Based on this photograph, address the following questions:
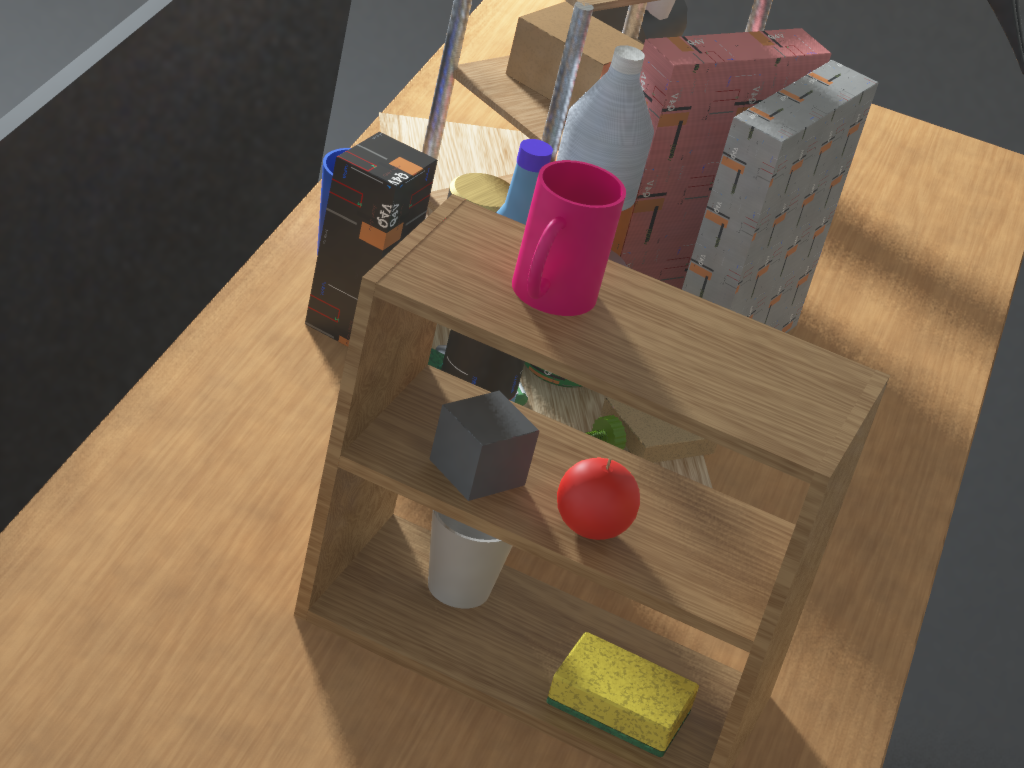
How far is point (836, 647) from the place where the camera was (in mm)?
2013

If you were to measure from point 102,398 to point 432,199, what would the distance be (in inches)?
19.79

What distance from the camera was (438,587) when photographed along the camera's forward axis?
1926mm

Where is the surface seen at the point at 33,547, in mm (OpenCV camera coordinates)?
(-404, 138, 1898)

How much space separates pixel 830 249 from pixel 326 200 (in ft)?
2.074

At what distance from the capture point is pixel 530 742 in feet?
6.010

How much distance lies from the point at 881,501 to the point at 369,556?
54.9 centimetres

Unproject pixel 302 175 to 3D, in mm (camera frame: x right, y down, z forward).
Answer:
(-297, -296, 3191)

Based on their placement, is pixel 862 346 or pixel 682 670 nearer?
pixel 682 670

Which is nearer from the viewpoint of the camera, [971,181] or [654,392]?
[654,392]

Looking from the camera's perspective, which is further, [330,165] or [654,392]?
[330,165]

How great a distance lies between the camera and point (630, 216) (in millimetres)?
2282

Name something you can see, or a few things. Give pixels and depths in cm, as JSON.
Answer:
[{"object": "box", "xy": [365, 224], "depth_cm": 215.9}, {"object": "sponge", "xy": [622, 694], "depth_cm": 183.6}]

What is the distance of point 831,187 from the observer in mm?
2315

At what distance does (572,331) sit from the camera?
1.704 meters

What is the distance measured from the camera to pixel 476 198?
2306 millimetres

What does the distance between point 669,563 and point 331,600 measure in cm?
31.0

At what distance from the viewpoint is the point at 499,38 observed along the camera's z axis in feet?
9.410
